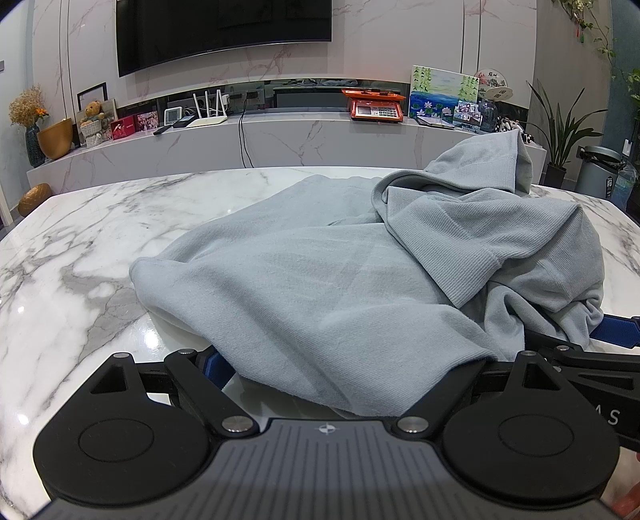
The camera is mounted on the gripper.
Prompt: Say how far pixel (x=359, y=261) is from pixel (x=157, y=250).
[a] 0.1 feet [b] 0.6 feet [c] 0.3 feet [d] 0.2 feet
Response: [b]

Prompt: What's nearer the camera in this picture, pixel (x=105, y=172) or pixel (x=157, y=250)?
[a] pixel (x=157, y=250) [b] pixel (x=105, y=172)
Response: [a]

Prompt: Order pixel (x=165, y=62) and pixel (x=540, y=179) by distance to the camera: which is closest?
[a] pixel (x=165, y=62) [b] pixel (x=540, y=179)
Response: [a]

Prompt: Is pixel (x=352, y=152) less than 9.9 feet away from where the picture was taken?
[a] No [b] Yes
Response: [b]

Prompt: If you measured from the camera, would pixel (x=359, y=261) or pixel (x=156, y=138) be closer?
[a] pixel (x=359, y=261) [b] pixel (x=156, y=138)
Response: [a]

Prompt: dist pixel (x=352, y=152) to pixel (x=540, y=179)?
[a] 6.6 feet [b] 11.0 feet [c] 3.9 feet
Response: [c]

